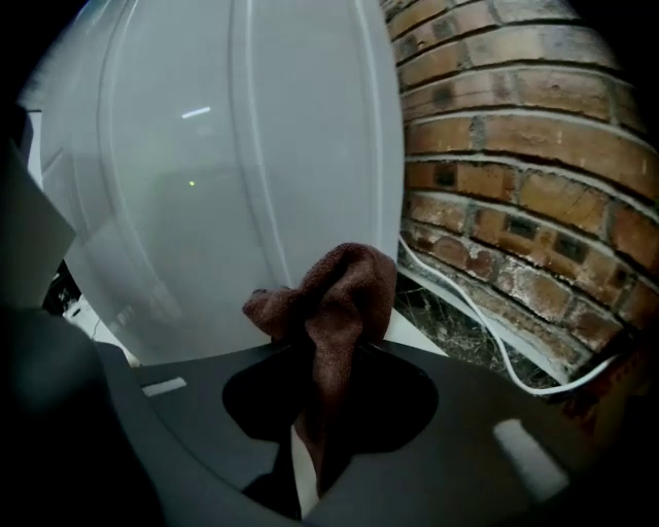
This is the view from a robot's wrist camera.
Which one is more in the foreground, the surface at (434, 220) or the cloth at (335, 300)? the cloth at (335, 300)
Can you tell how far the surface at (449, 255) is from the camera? approx. 0.229 m
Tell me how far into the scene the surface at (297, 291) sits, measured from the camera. approx. 0.095 m
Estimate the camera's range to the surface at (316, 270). approx. 0.098 m
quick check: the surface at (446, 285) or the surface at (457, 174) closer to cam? the surface at (457, 174)
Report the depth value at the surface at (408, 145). approx. 0.226 m
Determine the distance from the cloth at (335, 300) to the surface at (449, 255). approx. 0.244 m
